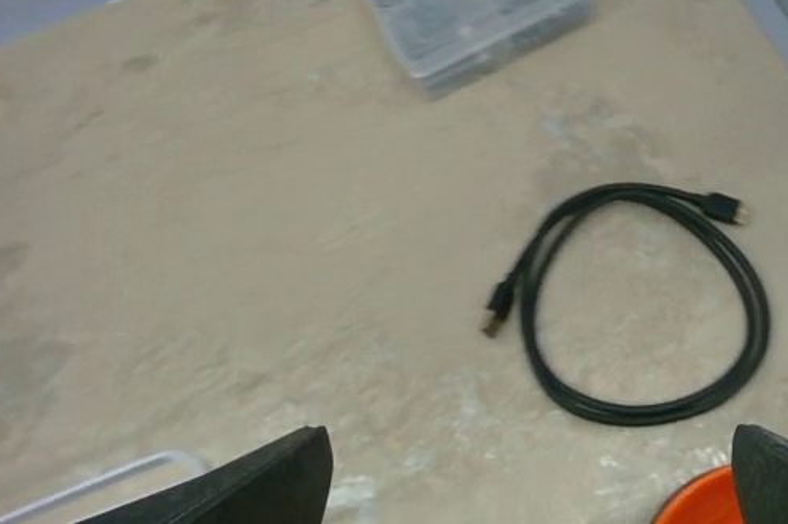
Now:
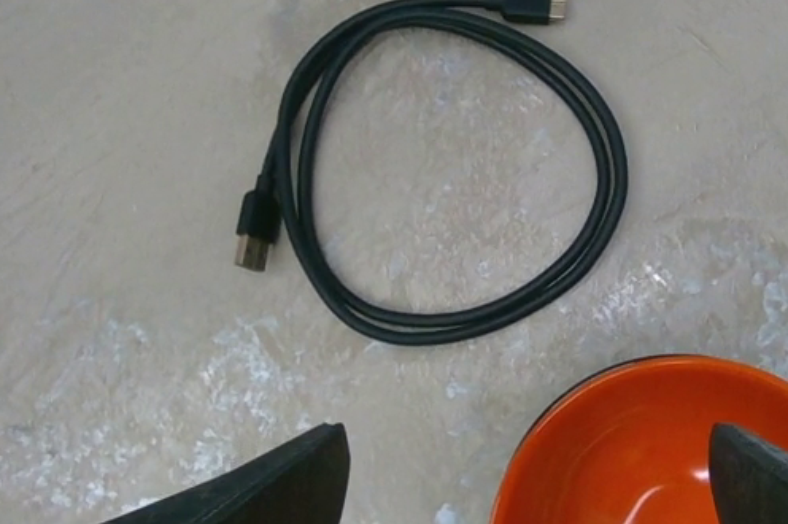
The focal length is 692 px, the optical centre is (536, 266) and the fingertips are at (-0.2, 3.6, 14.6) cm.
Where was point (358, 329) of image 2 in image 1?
[552, 397]
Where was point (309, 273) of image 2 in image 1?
[528, 349]
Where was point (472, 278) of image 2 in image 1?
[638, 385]
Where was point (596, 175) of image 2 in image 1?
[744, 336]
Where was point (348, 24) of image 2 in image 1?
[598, 190]
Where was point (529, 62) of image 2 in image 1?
[714, 247]
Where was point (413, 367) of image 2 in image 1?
[581, 436]
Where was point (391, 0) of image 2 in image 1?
[629, 182]
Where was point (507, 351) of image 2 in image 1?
[652, 444]
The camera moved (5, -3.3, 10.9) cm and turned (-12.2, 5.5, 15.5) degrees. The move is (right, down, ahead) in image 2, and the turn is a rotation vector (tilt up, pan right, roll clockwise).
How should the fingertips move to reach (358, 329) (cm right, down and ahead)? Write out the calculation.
In image 1: (552, 397)
Lens distortion: small
Without the rotation = (552, 397) rotated by (12.2, -5.5, -15.5) degrees = (501, 250)
Parallax in x = 501 − 358 = 143 px
Pixels from centre = 501 − 536 = -35 px
Depth = (focal length × move right − pixels from centre × move ahead) ÷ parallax = (692 × 5 − (-35) × 10.9) ÷ 143 = (3460 − (-381.5)) ÷ 143 = 3841.5 ÷ 143 = 26.9 cm
Right of the camera = (x − centre x) × depth ÷ focal length = (358 − 536) × 26.9 ÷ 692 = -6.9 cm
Down from the camera = (y − centre y) × depth ÷ focal length = (329 − 266) × 26.9 ÷ 692 = 2.4 cm
Offset = (right, down, depth) − fingertips = (-6.9, 2.4, 26.9) − (-0.2, 3.6, 14.6) = (-6.7, -1.2, 12.3) cm
Between the fingers? no
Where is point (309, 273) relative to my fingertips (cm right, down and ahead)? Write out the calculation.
In image 1: (528, 349)
Lens distortion: small
Without the rotation = (528, 349) rotated by (12.2, -5.5, -15.5) degrees = (465, 211)
Parallax in x = 465 − 309 = 156 px
Pixels from centre = 465 − 536 = -71 px
Depth = (focal length × move right − pixels from centre × move ahead) ÷ parallax = (692 × 5 − (-71) × 10.9) ÷ 156 = (3460 − (-773.9)) ÷ 156 = 4233.9 ÷ 156 = 27.1 cm
Right of the camera = (x − centre x) × depth ÷ focal length = (309 − 536) × 27.1 ÷ 692 = -8.9 cm
Down from the camera = (y − centre y) × depth ÷ focal length = (273 − 266) × 27.1 ÷ 692 = 0.3 cm
Offset = (right, down, depth) − fingertips = (-8.9, 0.3, 27.1) − (-0.2, 3.6, 14.6) = (-8.7, -3.3, 12.5) cm
Between the fingers? no
